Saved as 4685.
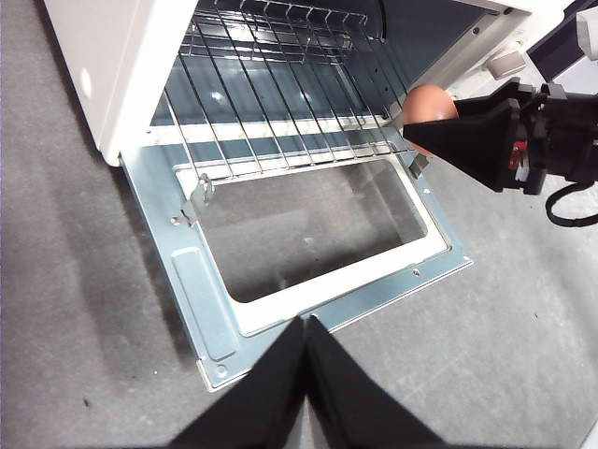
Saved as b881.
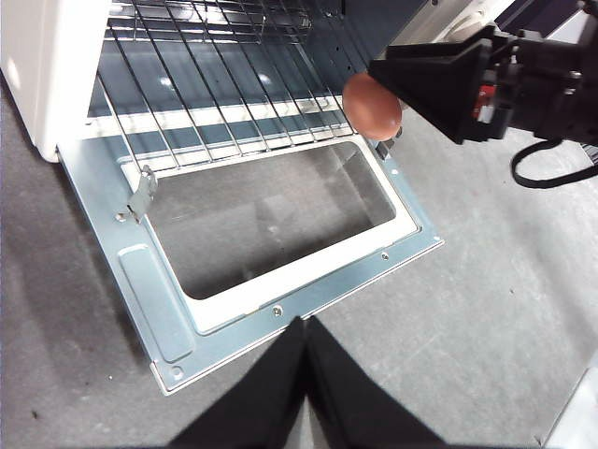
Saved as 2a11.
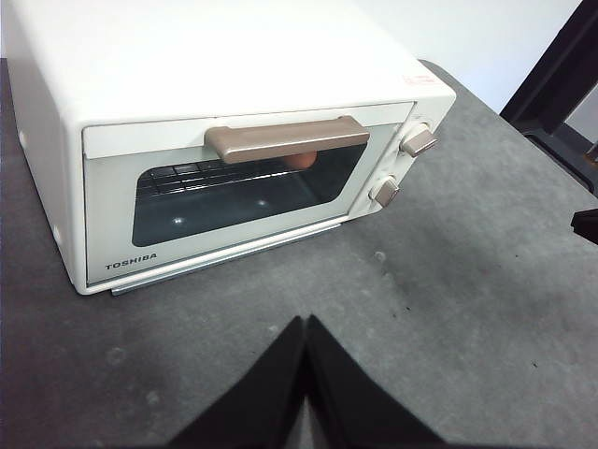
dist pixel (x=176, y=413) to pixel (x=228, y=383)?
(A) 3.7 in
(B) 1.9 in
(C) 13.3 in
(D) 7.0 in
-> (B)
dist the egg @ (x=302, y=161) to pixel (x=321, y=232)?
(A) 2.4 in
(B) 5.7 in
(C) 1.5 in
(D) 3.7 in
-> (B)
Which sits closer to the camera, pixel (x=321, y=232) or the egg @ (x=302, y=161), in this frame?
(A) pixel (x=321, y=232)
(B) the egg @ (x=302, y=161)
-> (B)
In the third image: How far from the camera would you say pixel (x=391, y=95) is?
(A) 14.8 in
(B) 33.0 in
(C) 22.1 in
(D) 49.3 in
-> (A)
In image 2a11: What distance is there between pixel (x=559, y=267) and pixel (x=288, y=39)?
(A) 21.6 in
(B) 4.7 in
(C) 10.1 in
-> (A)
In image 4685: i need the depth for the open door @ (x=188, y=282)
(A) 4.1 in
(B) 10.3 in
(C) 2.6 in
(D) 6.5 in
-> (B)
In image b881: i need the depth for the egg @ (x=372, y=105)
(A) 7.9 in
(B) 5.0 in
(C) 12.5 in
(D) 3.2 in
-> (C)
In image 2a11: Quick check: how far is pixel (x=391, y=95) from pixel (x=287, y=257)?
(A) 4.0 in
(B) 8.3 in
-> (B)
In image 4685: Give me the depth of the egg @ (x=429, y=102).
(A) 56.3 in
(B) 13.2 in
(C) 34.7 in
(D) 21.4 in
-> (B)
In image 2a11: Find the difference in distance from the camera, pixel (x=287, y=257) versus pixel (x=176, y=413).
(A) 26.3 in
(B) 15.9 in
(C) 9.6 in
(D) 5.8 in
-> (D)
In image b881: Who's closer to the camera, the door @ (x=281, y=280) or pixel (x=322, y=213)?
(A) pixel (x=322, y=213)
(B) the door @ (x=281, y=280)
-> (B)
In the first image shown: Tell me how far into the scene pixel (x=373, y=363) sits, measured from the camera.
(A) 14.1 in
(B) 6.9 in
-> (A)
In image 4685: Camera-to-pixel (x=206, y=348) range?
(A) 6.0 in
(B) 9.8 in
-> (B)
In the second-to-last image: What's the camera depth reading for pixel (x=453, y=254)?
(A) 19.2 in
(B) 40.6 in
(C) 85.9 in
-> (A)
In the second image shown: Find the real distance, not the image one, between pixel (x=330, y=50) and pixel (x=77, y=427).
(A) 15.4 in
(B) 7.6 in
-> (A)
